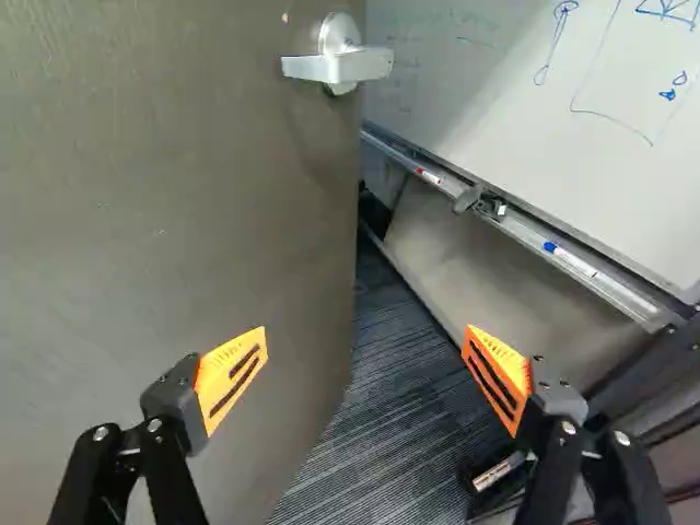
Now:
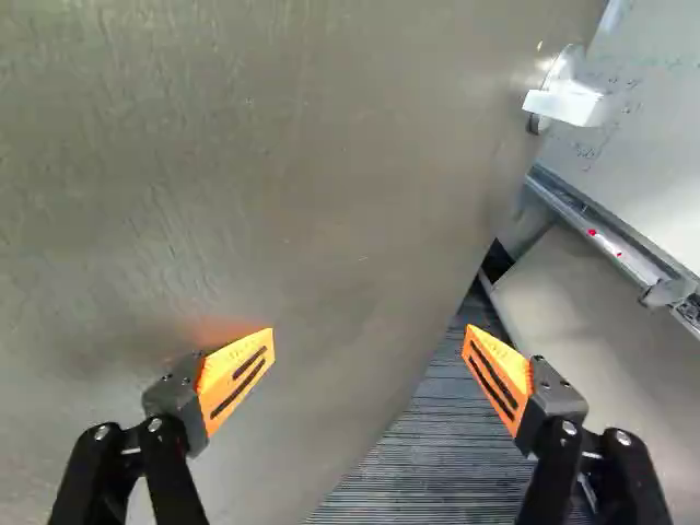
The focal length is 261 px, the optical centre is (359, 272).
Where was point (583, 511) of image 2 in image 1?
hidden
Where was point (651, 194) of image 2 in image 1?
[447, 129]
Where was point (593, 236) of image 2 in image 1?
[421, 174]
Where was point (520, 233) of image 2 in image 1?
[391, 189]
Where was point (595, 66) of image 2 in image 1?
[387, 29]
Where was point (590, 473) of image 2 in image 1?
on the gripper
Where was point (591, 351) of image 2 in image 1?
[455, 266]
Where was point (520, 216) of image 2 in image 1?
[388, 175]
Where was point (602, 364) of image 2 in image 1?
[463, 273]
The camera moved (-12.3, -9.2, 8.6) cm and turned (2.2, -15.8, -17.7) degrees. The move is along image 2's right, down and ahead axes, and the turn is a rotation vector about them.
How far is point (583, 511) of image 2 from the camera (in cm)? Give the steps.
Same point in image 1: hidden, so can't triangulate
Depth ~ 79.7 cm
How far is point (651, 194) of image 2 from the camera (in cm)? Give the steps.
Same point in image 1: (447, 129)
Lens distortion: too large to triangulate
Depth ~ 64.8 cm
